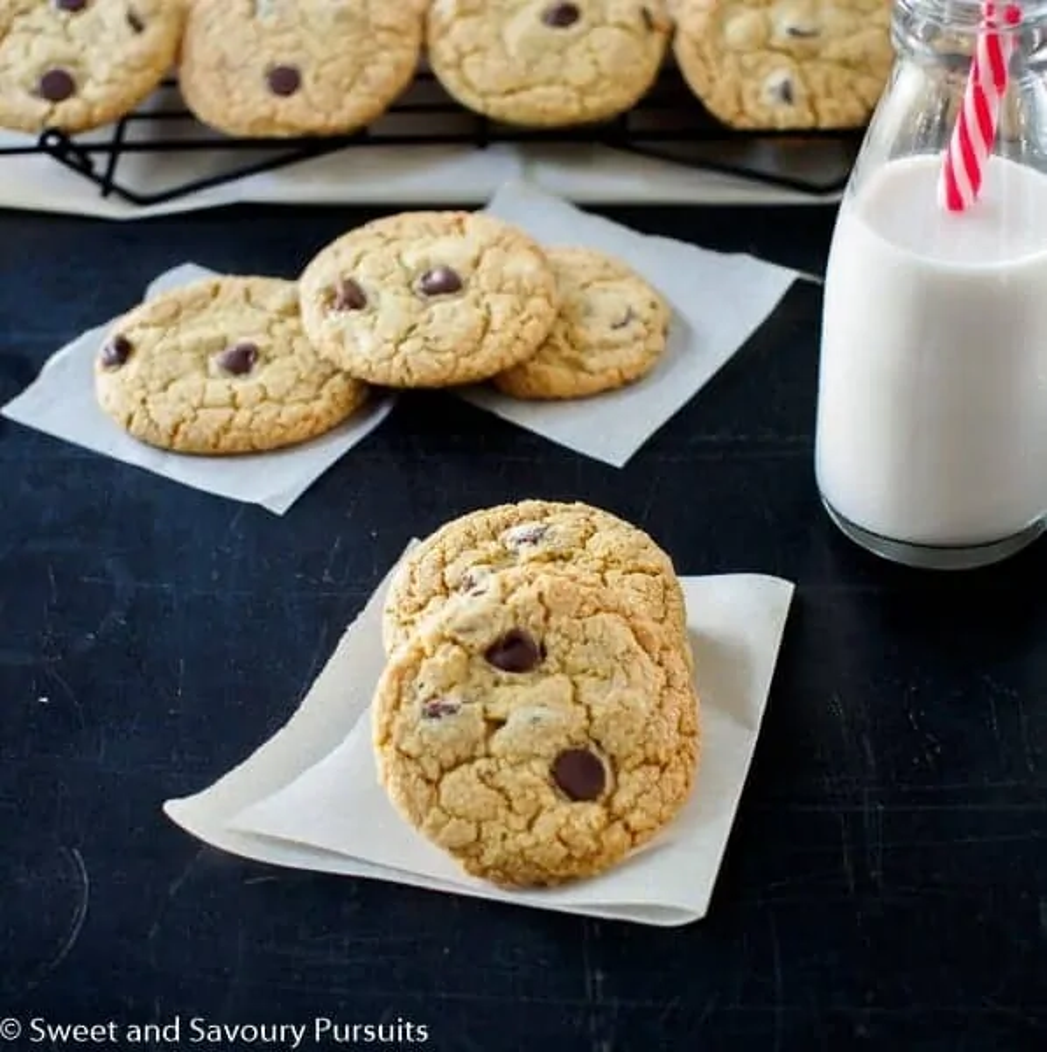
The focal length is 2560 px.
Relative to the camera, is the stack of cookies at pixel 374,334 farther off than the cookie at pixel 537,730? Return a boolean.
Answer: true
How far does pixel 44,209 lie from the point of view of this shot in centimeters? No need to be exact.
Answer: 81 cm
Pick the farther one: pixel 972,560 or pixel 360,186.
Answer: pixel 360,186
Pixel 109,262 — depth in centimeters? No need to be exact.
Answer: 79 cm
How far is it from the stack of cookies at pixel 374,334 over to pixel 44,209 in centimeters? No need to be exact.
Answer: 15 cm
